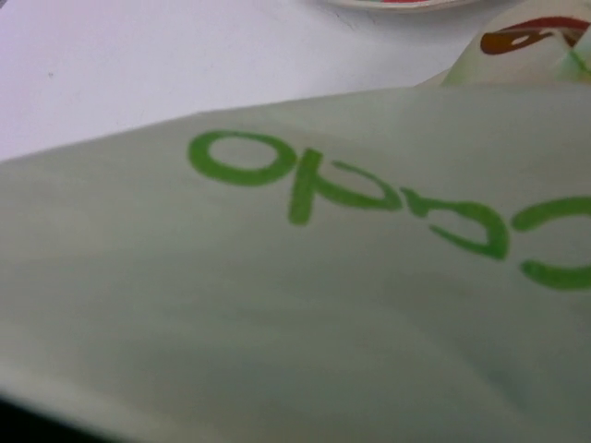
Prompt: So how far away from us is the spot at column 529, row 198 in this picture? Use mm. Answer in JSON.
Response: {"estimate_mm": 130}

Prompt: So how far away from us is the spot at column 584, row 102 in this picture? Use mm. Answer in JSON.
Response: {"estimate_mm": 132}

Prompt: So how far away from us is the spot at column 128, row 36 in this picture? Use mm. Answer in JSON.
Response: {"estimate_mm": 229}

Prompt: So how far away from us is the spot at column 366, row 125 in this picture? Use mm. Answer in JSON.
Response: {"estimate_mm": 156}

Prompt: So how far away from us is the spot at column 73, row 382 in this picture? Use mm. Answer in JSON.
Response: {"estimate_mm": 61}

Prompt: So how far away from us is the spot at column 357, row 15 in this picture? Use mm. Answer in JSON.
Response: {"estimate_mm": 173}

